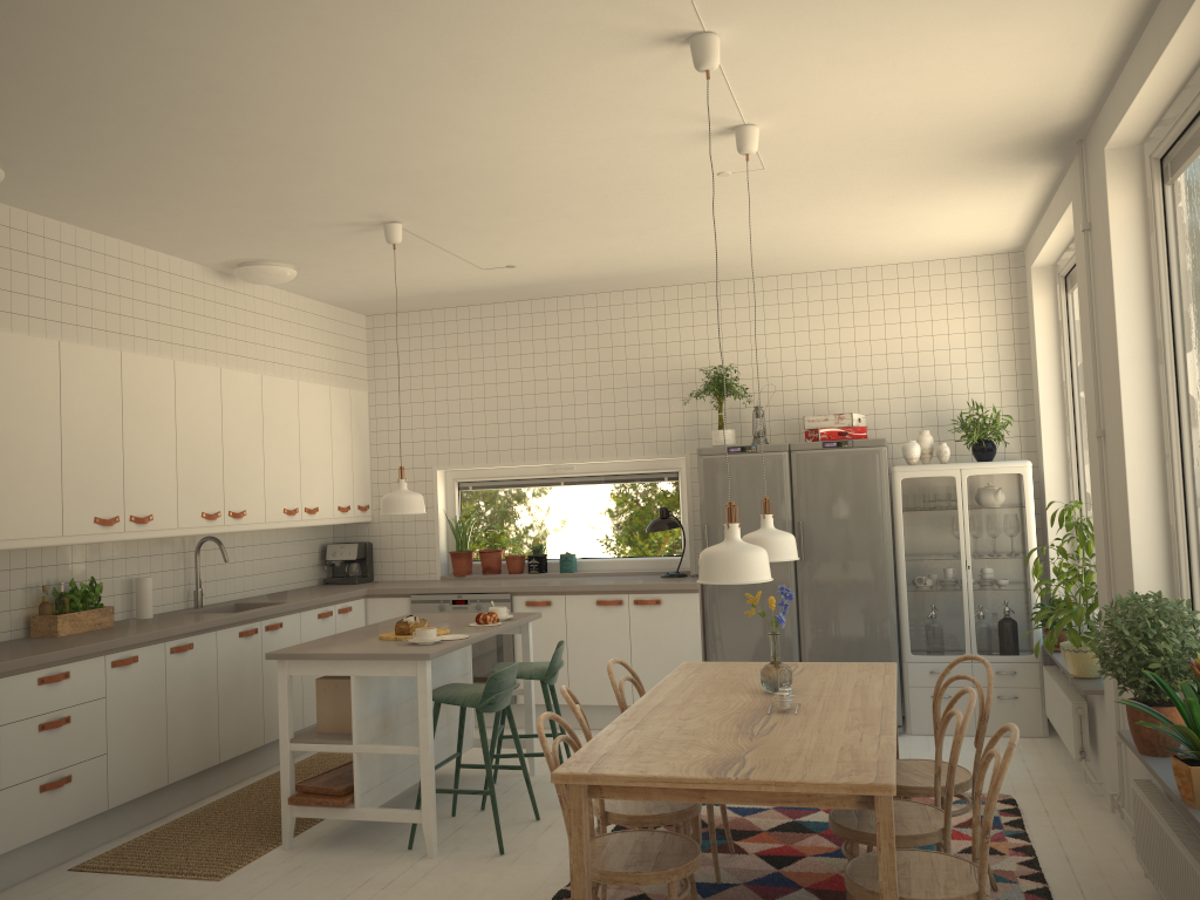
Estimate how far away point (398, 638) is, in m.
4.934
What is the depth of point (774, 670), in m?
3.696
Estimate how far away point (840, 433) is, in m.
6.452
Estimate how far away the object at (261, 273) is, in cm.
603.0
